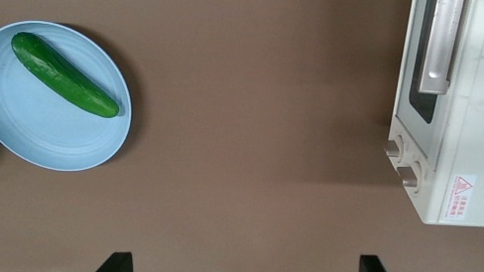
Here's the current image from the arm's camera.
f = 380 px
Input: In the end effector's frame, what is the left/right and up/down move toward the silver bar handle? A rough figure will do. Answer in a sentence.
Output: Along its own axes, the gripper should go toward the silver bar handle by 0.16 m to the right and 0.12 m up.
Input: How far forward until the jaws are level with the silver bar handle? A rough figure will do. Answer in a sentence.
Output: The remaining forward travel before the fingers are even with the silver bar handle is 0.20 m.
